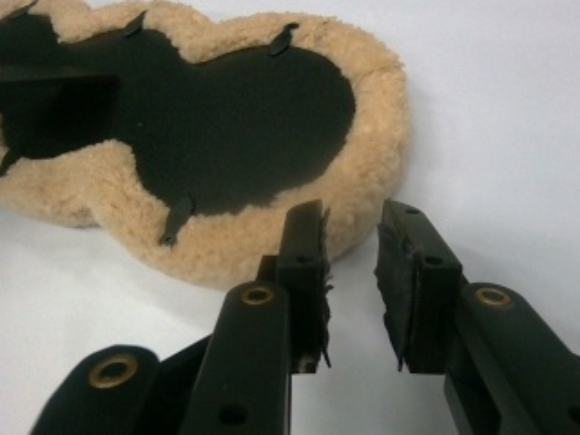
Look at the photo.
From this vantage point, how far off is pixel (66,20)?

~22.4 centimeters

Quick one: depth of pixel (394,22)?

~21.2 centimeters

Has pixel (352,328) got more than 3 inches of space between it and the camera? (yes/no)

Yes

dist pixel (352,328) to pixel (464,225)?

~5.7 centimeters

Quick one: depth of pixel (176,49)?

~19.1 centimeters

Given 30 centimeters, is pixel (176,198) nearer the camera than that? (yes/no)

Yes

